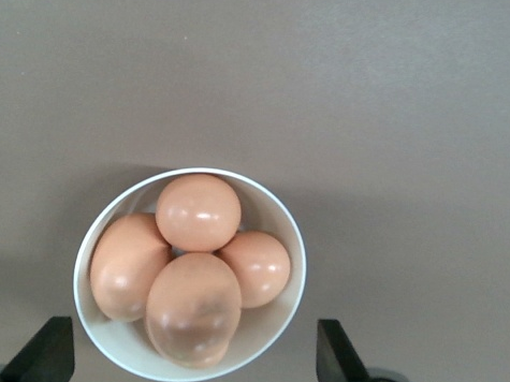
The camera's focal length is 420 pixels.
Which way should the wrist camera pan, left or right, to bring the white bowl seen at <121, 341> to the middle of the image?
Left.

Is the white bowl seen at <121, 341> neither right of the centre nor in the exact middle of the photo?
Yes.

